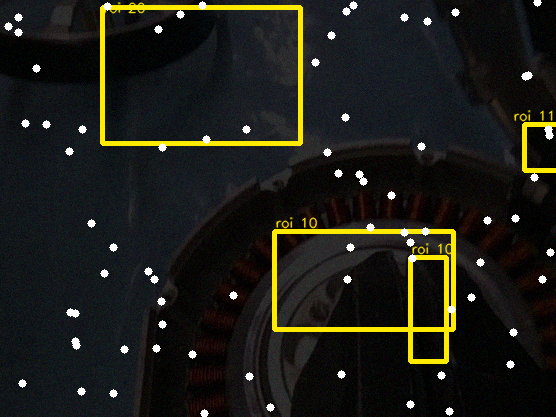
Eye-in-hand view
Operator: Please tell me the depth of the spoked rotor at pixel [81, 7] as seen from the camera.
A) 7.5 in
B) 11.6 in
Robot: A
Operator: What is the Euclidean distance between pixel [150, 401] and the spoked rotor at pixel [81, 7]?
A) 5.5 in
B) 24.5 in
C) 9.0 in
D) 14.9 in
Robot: A
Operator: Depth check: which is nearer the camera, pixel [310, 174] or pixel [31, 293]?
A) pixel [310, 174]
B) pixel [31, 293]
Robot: A
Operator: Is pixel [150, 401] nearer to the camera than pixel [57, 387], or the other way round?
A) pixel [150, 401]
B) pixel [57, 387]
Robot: A
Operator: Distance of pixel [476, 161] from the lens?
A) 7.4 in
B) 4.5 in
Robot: B
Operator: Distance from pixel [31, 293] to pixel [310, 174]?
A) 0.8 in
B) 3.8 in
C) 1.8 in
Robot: B
